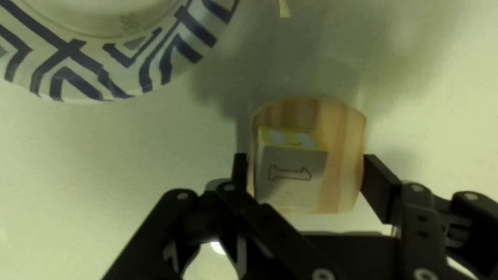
Q: Please report the distance between the lens and the striped wooden plaque. Use mm.
A: 157
Q: Give your best guess for how wide the white block is. Use mm.
A: 31
